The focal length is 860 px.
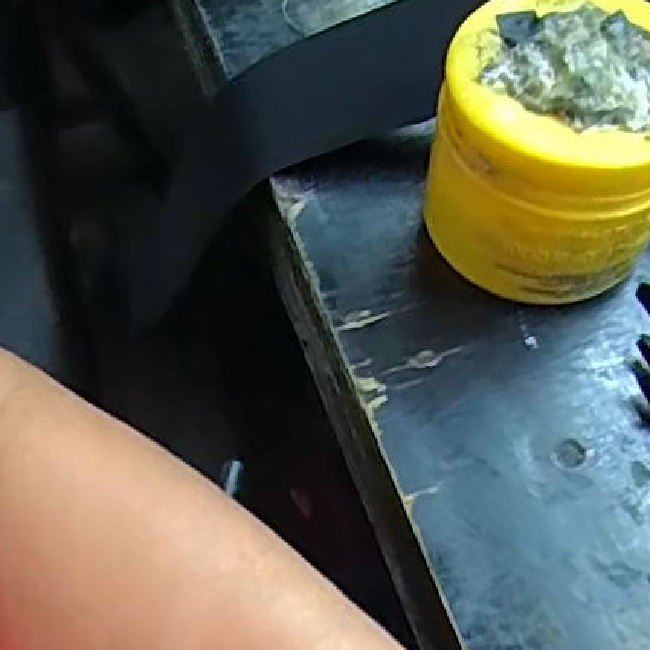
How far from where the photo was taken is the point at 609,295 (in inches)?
14.32

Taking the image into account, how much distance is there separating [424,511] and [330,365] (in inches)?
3.18

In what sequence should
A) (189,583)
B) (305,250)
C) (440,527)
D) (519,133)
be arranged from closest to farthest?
(189,583) < (519,133) < (440,527) < (305,250)

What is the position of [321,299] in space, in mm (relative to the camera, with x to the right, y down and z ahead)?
(-2, -11, 364)

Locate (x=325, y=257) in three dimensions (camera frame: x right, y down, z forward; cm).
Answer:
(0.0, -2.9, 37.2)

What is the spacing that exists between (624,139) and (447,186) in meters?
0.068

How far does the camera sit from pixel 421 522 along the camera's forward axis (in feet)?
1.047

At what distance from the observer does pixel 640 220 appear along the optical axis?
306mm

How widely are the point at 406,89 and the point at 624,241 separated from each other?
181 millimetres

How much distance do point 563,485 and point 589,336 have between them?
0.065m

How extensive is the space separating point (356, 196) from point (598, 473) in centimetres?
15.7

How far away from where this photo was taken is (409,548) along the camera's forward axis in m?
0.366

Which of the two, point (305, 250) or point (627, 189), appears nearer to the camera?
point (627, 189)

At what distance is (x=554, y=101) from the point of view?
28.9 centimetres

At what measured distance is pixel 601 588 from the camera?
12.10 inches

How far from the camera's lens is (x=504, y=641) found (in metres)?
0.299

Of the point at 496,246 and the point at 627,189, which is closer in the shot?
the point at 627,189

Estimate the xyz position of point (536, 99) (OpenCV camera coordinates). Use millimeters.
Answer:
(72, -76, 290)

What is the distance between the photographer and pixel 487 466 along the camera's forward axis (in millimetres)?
329

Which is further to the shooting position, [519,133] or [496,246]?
[496,246]

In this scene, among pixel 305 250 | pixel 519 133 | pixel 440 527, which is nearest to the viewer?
pixel 519 133

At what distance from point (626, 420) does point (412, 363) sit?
8.4 centimetres

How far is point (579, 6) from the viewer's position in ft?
1.015
